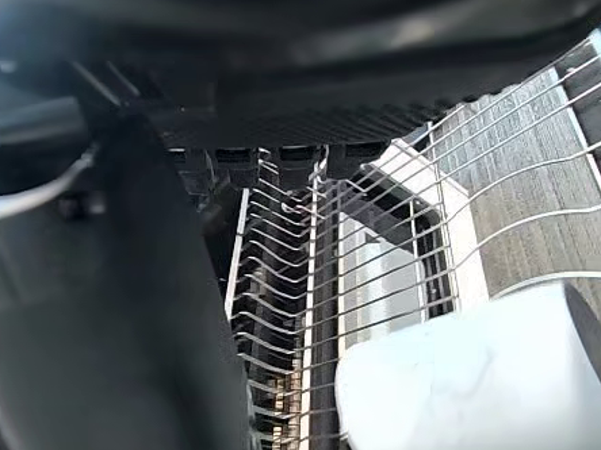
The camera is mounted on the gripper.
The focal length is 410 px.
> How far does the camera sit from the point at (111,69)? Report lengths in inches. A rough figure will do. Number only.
2
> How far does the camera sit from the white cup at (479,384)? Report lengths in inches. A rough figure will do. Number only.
7
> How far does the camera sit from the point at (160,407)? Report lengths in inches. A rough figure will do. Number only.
2
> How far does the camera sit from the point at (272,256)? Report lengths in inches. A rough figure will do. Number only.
18
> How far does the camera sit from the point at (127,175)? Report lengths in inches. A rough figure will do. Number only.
2
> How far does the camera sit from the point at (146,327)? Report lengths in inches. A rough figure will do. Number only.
2
